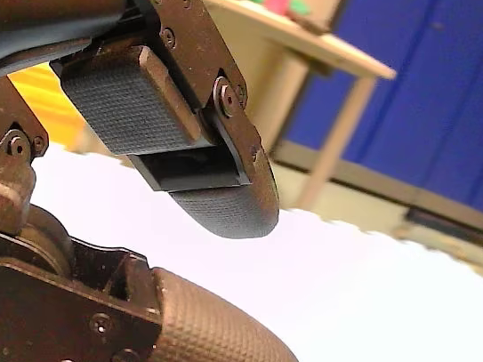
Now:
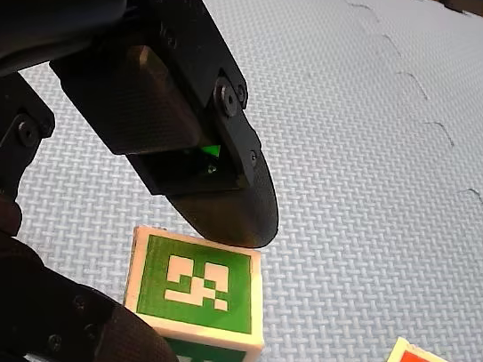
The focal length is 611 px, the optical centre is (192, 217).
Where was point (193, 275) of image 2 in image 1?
out of view
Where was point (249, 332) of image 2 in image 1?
out of view
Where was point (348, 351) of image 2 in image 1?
out of view
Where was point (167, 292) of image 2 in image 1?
out of view
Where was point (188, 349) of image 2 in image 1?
out of view
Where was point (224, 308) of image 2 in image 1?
out of view
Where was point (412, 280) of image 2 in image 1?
out of view
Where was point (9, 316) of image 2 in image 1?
on the gripper
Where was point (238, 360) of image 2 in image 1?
out of view
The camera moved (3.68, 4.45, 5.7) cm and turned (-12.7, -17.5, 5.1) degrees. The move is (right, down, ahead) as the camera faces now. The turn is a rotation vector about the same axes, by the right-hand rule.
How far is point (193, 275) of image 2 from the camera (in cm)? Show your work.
Same point in image 1: out of view, so can't triangulate
Estimated depth ~ 14.3 cm
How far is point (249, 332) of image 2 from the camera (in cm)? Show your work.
Same point in image 1: out of view, so can't triangulate
Estimated depth ~ 13.4 cm
